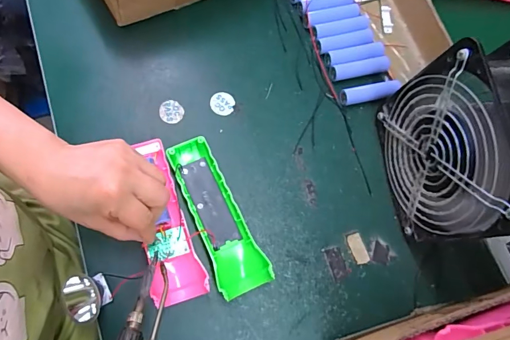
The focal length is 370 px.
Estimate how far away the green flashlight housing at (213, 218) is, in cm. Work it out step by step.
Endpoints: (180, 144), (251, 291)
Physical span ≈ 16.0 cm
Span in pixels = √((251 - 180)² + (291 - 144)²) = 163 px
Distance = focal length · physical span / span in pixels = 370 · 16.0 / 163 = 36.3 cm
